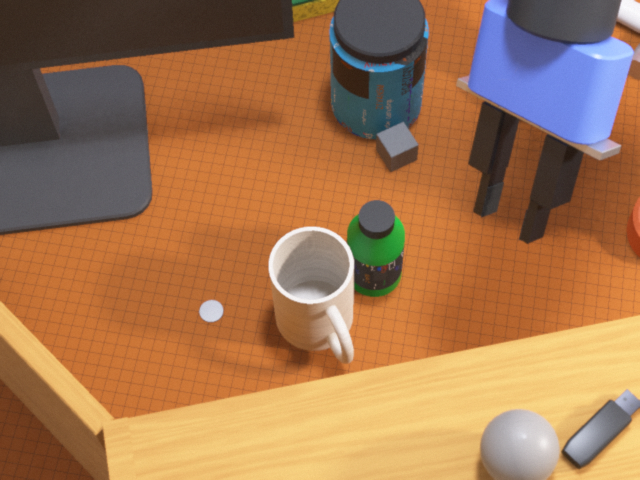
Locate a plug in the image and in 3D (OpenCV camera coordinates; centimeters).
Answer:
(600, 430), at (15.6, 10.6, 68.0)

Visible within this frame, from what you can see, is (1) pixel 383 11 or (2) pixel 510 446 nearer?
(2) pixel 510 446

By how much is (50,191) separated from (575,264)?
486 mm

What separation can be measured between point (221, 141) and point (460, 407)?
0.532m

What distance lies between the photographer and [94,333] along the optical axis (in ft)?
3.530

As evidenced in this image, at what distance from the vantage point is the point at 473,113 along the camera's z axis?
1171 mm

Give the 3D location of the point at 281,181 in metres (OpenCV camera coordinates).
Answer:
(-0.036, -0.055, 1.142)

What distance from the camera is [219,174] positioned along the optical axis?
1146 millimetres

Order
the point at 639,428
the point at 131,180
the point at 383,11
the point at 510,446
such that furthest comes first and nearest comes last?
1. the point at 131,180
2. the point at 383,11
3. the point at 639,428
4. the point at 510,446

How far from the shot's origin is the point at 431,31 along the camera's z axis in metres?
1.216

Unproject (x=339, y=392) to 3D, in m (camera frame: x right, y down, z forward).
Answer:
(0.011, 0.088, 0.703)

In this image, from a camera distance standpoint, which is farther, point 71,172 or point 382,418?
point 71,172

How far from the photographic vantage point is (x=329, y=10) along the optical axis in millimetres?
1223

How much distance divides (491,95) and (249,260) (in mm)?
378

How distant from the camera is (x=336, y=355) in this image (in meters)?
1.030

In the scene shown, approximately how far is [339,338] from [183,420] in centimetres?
30.1

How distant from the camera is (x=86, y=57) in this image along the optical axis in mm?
1033

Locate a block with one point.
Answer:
(397, 147)

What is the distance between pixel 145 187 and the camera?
1.130 m
